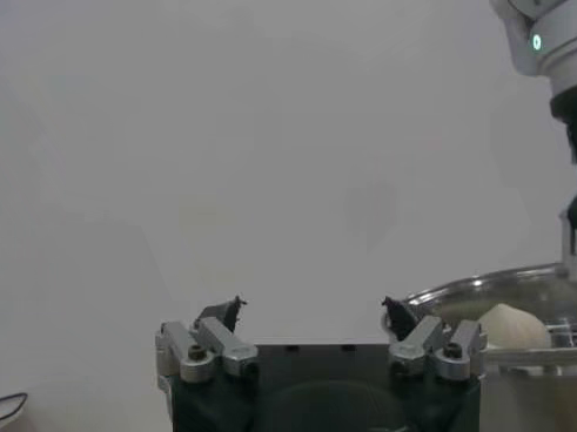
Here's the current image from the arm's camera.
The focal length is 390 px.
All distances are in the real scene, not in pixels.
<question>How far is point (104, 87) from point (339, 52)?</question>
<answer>Just about 40.5 centimetres.</answer>
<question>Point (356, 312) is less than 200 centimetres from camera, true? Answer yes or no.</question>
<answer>Yes</answer>
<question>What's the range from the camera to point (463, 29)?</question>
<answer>Estimated at 66.6 centimetres.</answer>
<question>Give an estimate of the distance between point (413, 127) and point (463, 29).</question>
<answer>~19.4 centimetres</answer>
